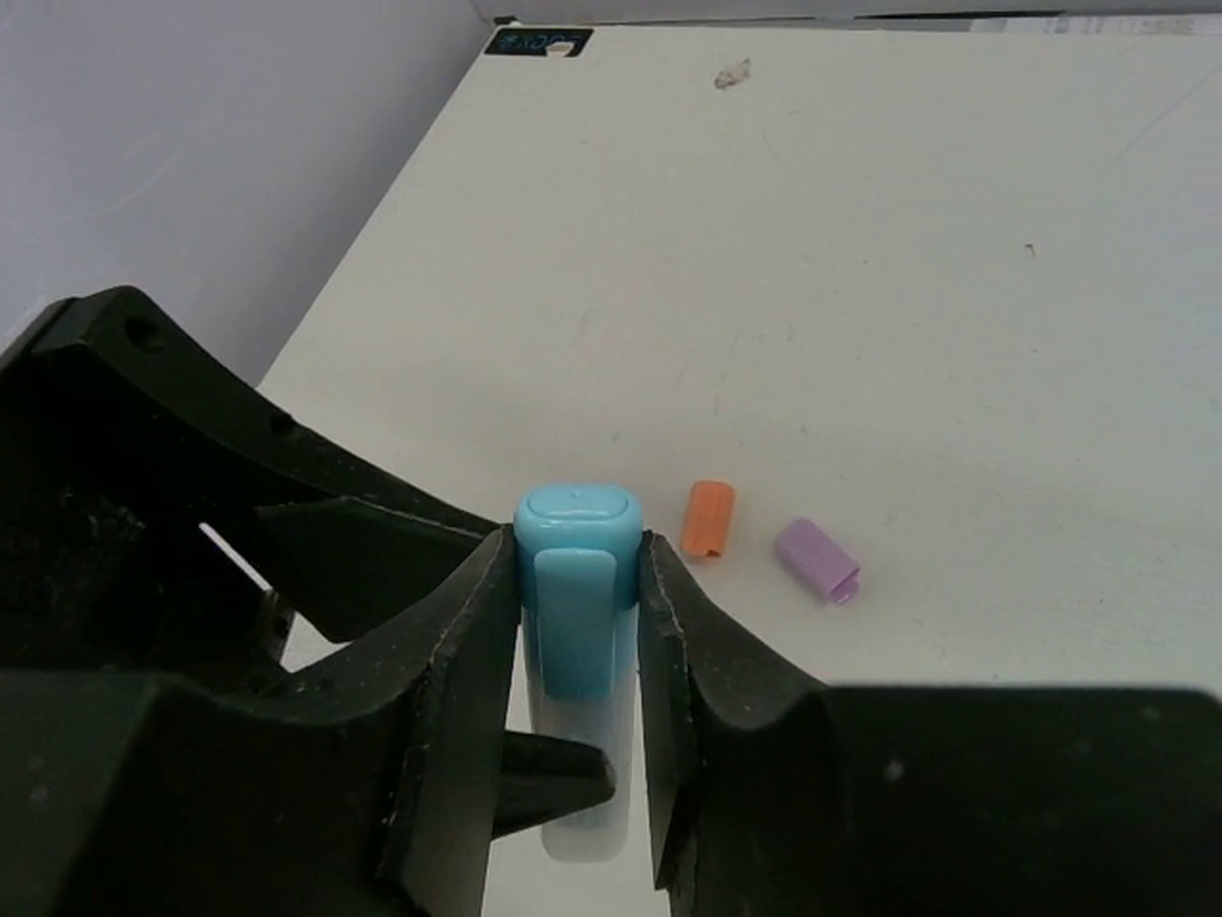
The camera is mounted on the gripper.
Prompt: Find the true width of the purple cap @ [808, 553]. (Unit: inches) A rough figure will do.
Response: 1 inch

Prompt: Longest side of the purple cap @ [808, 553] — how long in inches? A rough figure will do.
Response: 2 inches

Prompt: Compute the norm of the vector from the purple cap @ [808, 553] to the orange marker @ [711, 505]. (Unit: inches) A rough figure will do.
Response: 2 inches

